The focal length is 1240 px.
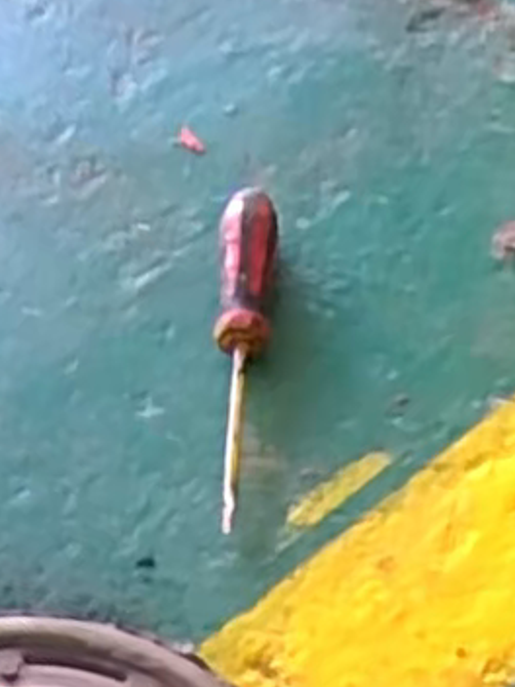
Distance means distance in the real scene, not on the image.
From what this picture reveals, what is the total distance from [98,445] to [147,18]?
0.336 m

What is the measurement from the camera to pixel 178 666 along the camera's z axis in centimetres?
54.5

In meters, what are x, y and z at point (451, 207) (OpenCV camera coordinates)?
(0.118, -0.081, 0.761)

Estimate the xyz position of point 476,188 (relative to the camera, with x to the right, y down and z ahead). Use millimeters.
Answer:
(134, -93, 768)

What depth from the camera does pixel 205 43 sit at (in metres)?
0.840

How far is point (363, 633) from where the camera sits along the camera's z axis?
58.9 cm

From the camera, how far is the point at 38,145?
0.796 m

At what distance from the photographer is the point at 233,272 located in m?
0.691

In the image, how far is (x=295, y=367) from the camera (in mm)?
687

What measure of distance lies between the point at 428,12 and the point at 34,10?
0.869ft

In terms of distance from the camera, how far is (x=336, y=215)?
0.759 meters

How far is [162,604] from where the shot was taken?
602 millimetres

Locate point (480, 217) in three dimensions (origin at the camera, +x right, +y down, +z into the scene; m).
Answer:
(0.134, -0.075, 0.755)

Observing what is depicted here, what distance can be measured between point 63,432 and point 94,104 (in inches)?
9.64

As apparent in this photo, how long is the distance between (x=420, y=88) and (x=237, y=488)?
32.1 centimetres

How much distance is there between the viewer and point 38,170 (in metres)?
0.785

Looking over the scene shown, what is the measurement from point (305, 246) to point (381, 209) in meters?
0.057

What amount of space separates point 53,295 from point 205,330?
9.2 cm
